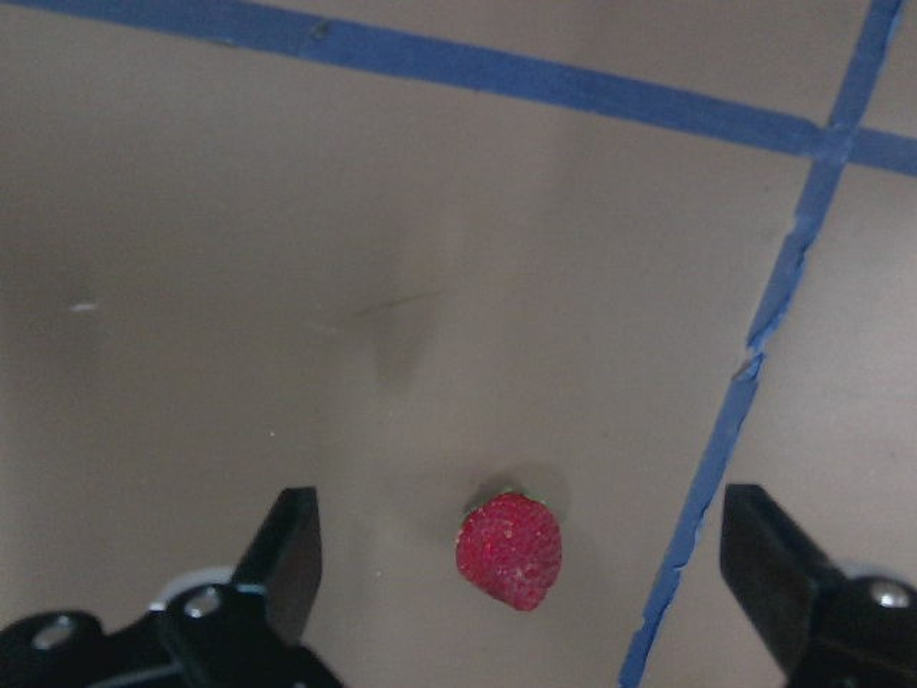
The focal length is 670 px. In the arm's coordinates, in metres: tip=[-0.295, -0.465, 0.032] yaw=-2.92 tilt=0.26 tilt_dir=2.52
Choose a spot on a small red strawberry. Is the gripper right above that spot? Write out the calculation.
Small red strawberry: pixel (507, 545)
Where the gripper would land: (486, 416)
Offset right in the picture ≈ 0.002 m
Offset up in the picture ≈ -0.030 m
Picture right, in the arm's axes = (cos(yaw), sin(yaw)) = (cos(-2.92), sin(-2.92)) = (-0.976, -0.220)
Picture up, in the arm's axes = (-sin(yaw), cos(yaw)) = (0.220, -0.976)
Move = offset right × picture right + offset up × picture up = 0.002 × (-0.976, -0.220) + (-0.030) × (0.220, -0.976) = (-0.009, 0.029) m
Target = tip + move = (-0.295, -0.465) + (-0.009, 0.029) = (-0.304, -0.436) m
Length of the move = √((-0.009)² + 0.029²) = 0.030 m
Lined up (within 0.02 m)? 0.030 ≥ 0.02, so no
